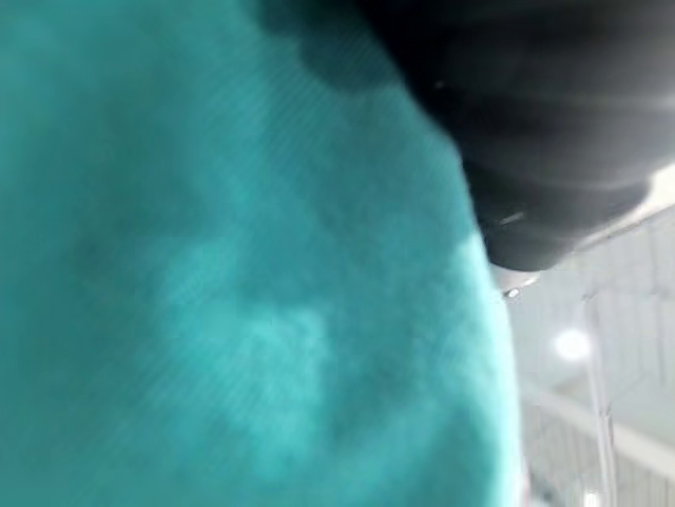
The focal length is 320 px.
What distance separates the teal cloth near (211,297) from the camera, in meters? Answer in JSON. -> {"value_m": 0.063}
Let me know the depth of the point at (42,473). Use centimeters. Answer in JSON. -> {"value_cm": 5.3}
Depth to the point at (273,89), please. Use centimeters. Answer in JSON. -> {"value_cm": 6.3}
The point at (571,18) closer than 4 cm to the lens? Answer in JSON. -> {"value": false}
